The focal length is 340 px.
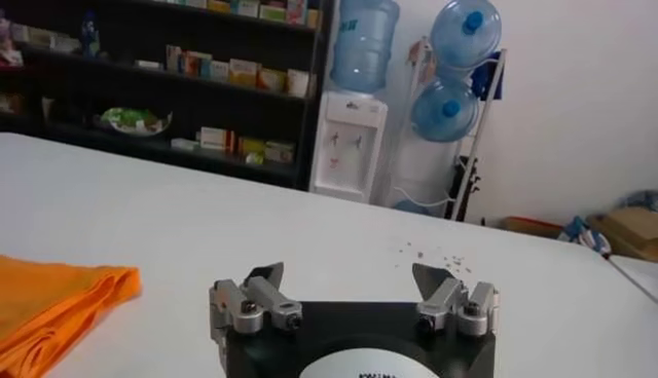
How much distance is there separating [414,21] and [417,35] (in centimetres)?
7.0

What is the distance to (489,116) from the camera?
1.83 meters

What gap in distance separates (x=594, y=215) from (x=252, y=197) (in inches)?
85.36

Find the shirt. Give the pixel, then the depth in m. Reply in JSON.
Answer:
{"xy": [51, 298], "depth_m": 0.305}

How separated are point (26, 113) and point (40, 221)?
2.15 metres

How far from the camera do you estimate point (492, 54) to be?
1.39m

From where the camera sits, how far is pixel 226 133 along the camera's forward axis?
6.202ft

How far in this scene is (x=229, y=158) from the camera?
178.0 cm

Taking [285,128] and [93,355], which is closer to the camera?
[93,355]

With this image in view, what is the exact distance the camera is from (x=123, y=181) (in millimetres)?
576

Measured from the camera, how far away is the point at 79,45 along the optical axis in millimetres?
1806

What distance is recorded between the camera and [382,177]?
1918 millimetres

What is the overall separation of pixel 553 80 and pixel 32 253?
2.12 m

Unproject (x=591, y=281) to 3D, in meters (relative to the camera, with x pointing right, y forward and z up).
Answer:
(0.392, 0.505, -0.139)

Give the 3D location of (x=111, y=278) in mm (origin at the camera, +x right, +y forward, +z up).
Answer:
(-212, 320, -85)

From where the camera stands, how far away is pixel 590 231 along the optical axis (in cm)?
171.7

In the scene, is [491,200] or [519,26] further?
[491,200]

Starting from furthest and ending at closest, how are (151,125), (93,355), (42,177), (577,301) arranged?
(151,125)
(42,177)
(577,301)
(93,355)
